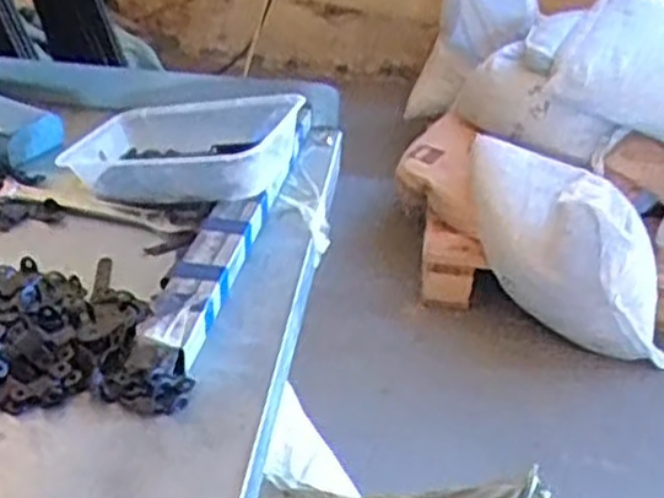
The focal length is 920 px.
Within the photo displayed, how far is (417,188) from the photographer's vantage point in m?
2.141

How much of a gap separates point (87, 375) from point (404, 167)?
5.682ft

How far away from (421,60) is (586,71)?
783 millimetres

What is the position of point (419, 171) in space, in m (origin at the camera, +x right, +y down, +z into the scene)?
(0.199, -0.179, 2.130)

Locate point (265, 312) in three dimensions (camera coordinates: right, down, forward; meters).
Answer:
(-0.039, 0.037, 0.543)

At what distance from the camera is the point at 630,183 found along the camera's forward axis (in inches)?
86.90

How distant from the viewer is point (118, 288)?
0.559 meters

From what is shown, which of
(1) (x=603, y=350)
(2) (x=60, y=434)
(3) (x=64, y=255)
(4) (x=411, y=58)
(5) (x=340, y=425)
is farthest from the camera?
(4) (x=411, y=58)

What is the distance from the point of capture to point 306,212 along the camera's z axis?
657 mm

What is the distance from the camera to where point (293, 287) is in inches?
22.39

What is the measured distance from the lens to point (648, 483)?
66.25 inches

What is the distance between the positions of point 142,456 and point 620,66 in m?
1.882

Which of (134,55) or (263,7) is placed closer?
(134,55)

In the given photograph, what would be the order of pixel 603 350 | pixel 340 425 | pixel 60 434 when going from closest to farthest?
pixel 60 434 < pixel 340 425 < pixel 603 350

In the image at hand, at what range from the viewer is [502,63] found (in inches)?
86.17

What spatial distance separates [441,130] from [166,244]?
153.9cm

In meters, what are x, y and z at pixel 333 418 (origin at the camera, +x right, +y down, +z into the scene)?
(0.002, 0.332, 1.809)

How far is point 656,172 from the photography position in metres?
2.205

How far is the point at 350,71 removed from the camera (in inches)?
108.99

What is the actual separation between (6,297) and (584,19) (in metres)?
2.067

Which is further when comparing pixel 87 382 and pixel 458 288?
pixel 458 288

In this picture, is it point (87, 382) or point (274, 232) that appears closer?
point (87, 382)

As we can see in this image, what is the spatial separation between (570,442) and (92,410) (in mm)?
1422
